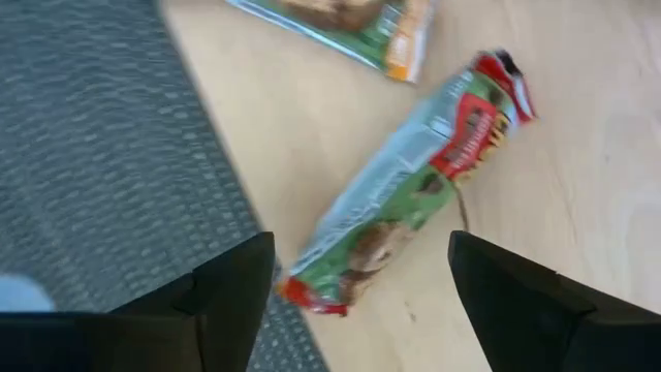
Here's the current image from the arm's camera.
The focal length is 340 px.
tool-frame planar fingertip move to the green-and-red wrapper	1.8 cm to the right and 0.6 cm up
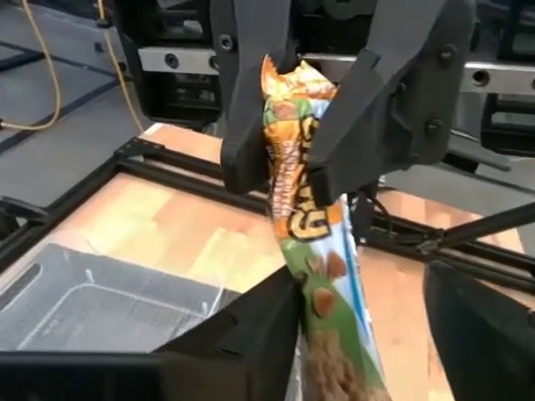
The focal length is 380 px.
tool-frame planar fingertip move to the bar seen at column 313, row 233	1.1 cm to the left and 1.8 cm up
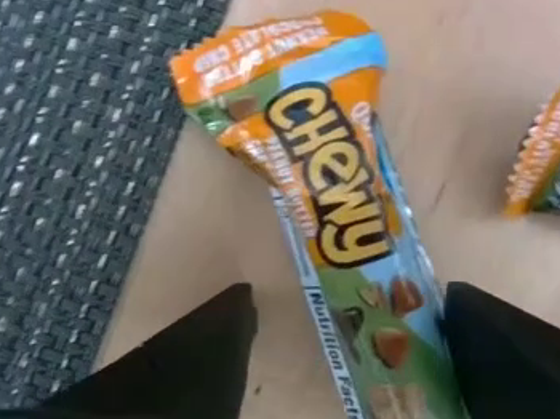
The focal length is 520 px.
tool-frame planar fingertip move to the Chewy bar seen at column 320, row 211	0.4 cm to the left and 2.7 cm up
